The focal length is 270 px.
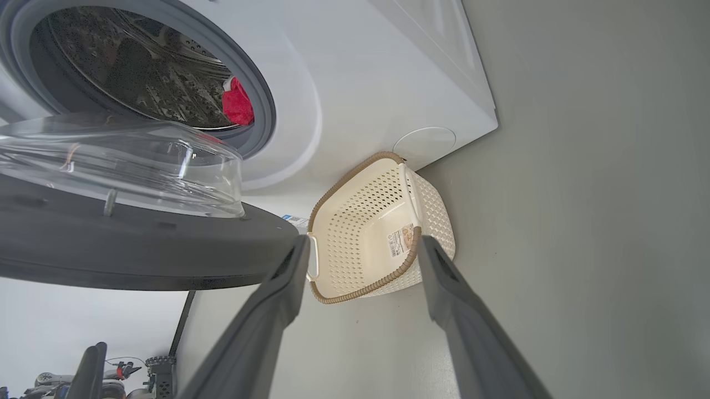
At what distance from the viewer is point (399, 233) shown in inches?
22.70

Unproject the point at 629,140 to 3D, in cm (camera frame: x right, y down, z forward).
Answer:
(34.2, -7.4, 32.7)

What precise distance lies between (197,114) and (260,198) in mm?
221

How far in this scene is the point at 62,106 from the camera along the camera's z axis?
0.372 meters

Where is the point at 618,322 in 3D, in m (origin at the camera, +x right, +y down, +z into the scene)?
(0.298, 0.140, 0.296)

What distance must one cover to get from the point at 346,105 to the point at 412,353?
44.2cm

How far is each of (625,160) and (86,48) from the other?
2.641 ft

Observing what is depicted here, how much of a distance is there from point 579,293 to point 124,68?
2.712 feet

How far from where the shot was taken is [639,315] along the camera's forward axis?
0.284 metres

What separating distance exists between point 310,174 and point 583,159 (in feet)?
1.444

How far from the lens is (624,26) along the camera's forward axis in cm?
35.6

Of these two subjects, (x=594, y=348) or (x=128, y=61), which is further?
(x=128, y=61)

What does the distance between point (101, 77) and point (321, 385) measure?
77.9 centimetres

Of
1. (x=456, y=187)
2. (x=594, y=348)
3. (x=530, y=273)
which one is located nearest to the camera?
(x=594, y=348)

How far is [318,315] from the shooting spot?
73.9 cm

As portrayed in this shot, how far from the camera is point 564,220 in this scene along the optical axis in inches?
14.26

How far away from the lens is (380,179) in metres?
0.545

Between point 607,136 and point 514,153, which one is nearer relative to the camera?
point 607,136

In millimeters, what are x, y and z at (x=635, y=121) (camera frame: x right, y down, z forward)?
(351, -99, 326)

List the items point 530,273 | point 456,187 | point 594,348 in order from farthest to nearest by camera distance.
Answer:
1. point 456,187
2. point 530,273
3. point 594,348

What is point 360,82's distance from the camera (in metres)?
0.345

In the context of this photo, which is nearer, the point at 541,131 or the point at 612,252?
the point at 612,252

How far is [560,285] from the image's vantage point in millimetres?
348
